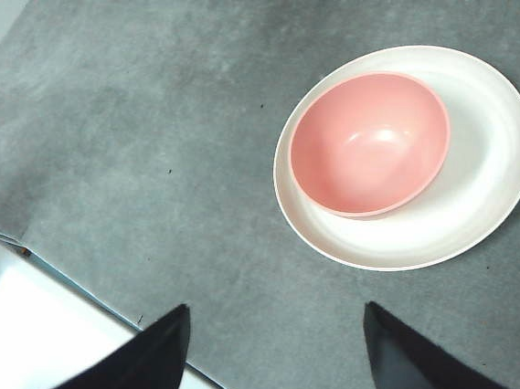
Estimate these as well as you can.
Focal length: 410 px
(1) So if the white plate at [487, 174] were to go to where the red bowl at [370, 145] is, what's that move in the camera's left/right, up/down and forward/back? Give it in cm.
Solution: left: 7.9 cm / up: 3.2 cm / forward: 5.2 cm
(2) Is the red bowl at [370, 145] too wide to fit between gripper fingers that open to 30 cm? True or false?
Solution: false
